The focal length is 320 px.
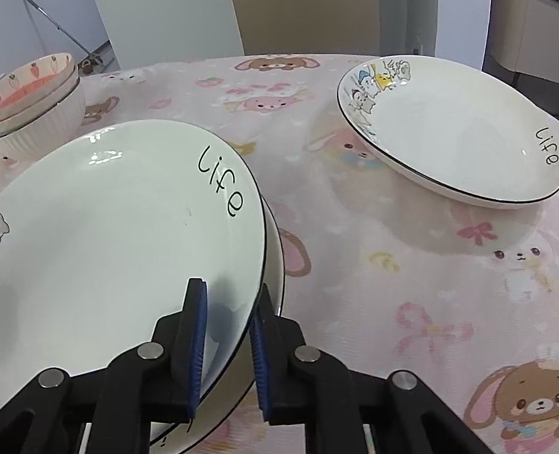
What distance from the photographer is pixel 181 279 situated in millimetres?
152

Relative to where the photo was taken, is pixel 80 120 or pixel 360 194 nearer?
pixel 360 194

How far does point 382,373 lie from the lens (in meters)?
0.136

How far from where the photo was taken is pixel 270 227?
5.52 inches

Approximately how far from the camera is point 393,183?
211mm

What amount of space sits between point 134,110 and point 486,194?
1.120 ft

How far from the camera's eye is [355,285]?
0.547ft

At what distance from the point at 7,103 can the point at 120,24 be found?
1701 mm

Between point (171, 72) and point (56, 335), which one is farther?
point (171, 72)

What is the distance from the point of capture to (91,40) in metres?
2.609

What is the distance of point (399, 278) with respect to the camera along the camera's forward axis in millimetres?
167

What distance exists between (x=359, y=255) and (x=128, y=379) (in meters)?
0.141

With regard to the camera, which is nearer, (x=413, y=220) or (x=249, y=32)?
(x=413, y=220)

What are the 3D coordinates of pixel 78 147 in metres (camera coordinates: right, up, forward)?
(-0.137, 0.055, 0.187)

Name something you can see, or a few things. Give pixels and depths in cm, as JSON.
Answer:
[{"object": "held plate", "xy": [119, 235], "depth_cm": 17.4}, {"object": "matching plate", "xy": [276, 261], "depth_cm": 12.8}]

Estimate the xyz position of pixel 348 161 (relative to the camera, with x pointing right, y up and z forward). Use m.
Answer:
(0.051, 0.046, 0.228)

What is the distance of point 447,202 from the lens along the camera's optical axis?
197mm

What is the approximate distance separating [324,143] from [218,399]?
0.198 meters
